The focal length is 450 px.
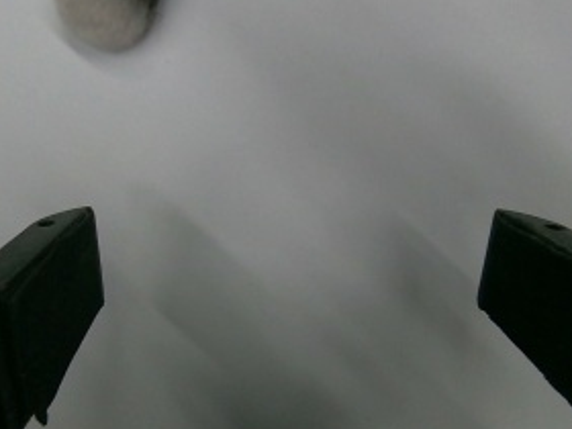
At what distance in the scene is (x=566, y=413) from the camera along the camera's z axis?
0.402 feet

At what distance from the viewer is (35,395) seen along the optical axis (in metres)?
0.065

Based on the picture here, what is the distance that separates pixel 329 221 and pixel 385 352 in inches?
1.48

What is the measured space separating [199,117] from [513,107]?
0.270 ft

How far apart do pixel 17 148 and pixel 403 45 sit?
10.7cm

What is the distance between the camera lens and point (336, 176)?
0.119m

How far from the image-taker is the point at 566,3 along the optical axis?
12.0 cm

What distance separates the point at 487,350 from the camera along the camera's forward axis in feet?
0.398

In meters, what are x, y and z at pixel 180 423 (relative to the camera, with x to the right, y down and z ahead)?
(-0.029, 0.057, 0.118)

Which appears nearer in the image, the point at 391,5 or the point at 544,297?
the point at 544,297

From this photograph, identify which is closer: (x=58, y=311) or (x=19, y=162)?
(x=58, y=311)

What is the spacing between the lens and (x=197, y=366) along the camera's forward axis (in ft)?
0.387

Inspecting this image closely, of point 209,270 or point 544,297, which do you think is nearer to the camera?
point 544,297

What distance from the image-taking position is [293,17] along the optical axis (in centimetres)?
11.7

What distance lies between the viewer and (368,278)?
120 mm

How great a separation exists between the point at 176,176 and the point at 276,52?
0.042m

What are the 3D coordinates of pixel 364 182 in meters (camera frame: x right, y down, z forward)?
(0.020, -0.008, 0.119)

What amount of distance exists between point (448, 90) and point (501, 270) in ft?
0.174

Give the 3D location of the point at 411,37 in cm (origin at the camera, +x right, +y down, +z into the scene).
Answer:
(3.3, -4.6, 11.8)

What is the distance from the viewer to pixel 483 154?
12.0 cm

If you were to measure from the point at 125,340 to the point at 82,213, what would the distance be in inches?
1.92
